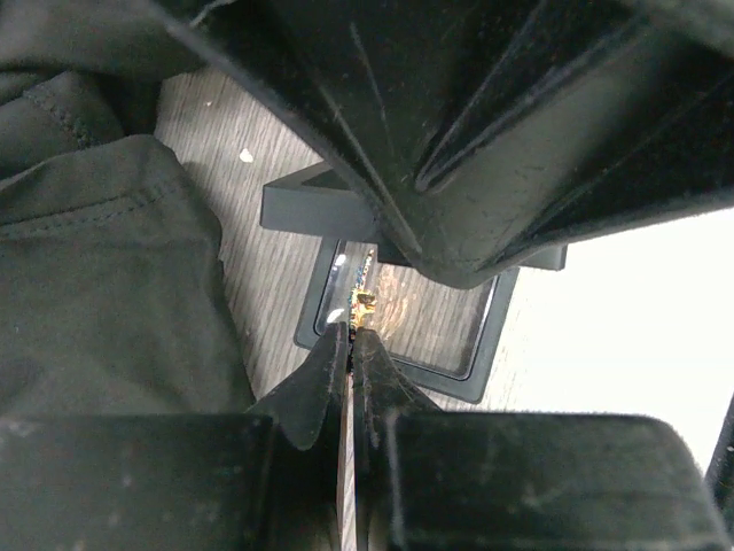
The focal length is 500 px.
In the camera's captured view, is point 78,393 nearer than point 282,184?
No

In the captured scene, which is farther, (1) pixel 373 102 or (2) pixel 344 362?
(2) pixel 344 362

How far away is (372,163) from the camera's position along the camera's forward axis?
74mm

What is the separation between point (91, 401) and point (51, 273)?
0.145 feet

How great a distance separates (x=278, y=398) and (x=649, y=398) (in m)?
0.136

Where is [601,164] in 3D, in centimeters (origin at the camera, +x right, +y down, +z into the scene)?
(3.1, -1.5, 6.6)

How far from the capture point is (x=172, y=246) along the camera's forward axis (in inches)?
6.33

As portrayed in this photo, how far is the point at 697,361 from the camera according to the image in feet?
0.538

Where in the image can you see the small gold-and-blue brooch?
[365,304]

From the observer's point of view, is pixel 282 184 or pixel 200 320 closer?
pixel 282 184

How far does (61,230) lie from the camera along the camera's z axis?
14.9 cm

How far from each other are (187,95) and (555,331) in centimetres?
17.3

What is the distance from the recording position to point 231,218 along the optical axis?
20.0 centimetres

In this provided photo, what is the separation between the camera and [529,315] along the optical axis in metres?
0.175

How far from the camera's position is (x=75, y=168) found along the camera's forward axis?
0.143 meters

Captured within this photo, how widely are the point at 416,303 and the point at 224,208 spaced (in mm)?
87

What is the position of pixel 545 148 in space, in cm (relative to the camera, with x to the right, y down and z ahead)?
(2.3, -1.7, 6.5)

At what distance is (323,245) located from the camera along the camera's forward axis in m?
0.190
